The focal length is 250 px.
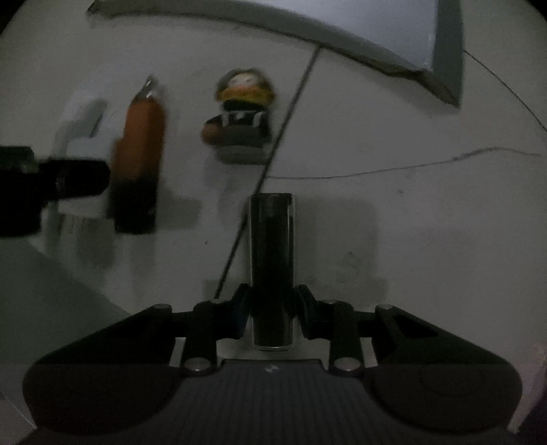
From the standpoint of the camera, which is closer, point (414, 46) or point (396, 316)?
point (396, 316)

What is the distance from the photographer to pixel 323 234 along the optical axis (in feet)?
0.606

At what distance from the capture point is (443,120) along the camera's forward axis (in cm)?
18.2

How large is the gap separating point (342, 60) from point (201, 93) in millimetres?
124

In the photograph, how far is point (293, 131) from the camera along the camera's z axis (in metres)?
0.180

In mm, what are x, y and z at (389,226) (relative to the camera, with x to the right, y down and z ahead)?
(88, -6, 186)

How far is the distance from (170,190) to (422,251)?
8.29 inches

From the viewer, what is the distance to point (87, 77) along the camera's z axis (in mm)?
181

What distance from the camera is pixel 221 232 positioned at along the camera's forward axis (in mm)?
191

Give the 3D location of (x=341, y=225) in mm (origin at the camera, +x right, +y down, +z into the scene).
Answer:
(48, -6, 186)

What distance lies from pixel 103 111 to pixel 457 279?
0.369 m

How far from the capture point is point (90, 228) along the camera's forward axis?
0.186 meters

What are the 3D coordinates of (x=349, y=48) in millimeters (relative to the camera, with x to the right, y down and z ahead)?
(60, -152, 163)

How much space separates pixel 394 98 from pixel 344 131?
0.197 ft

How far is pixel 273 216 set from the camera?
0.134 m

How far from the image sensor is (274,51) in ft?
0.581

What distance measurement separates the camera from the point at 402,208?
185 mm

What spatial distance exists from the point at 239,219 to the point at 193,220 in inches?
1.42

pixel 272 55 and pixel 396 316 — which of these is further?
pixel 272 55

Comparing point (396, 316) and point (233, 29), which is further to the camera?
point (233, 29)

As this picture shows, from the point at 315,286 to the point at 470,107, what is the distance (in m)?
0.240
